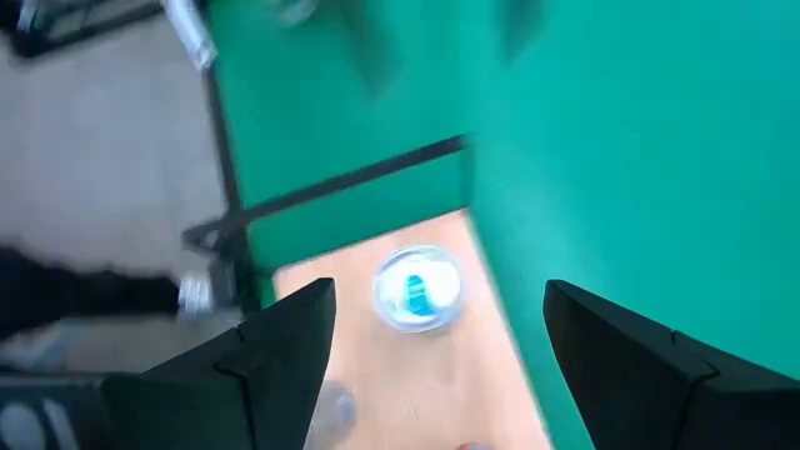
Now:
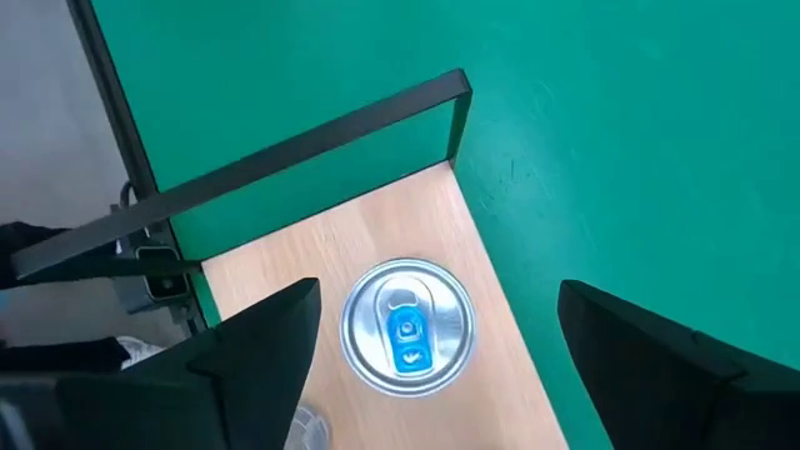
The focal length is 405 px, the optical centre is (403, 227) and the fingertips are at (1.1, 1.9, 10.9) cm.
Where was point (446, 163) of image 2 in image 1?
[461, 211]
